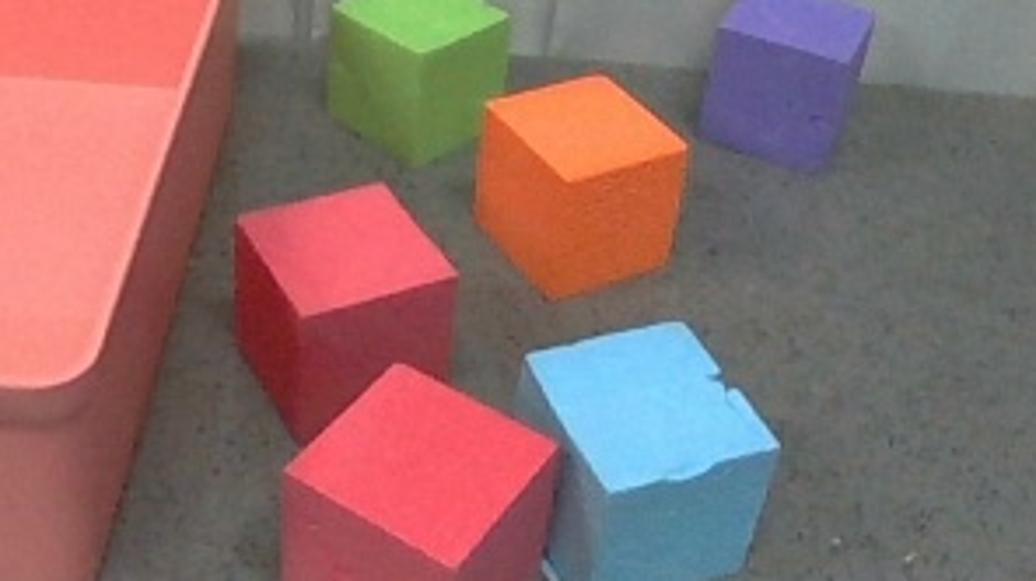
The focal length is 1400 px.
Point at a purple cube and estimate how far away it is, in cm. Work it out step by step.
Position in the image: (789, 47)
Endpoints: (714, 53), (852, 94)
Size in the image = sqrt((852 - 714)**2 + (94 - 53)**2) = 144 px
Real size ~ 6.4 cm
Distance from the camera = focal length * real size / size in the image = 1400 * 6.4 / 144 = 62.2 cm
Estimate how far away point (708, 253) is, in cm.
59.6
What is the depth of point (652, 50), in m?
0.726
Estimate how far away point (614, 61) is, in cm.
73.2
